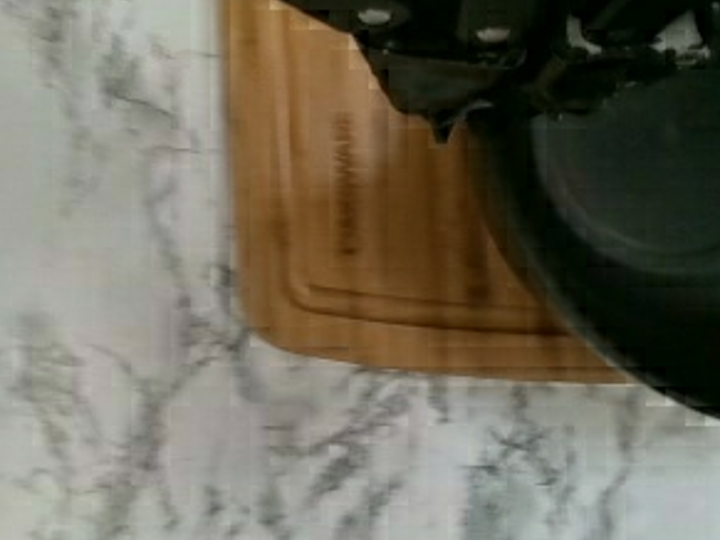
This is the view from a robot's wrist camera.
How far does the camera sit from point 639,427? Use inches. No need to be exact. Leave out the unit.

11

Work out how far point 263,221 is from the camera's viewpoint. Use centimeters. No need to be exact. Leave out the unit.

26

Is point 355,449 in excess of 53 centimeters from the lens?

No

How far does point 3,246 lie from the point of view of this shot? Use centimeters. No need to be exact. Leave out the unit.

29

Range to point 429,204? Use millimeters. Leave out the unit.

259

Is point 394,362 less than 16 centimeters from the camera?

No

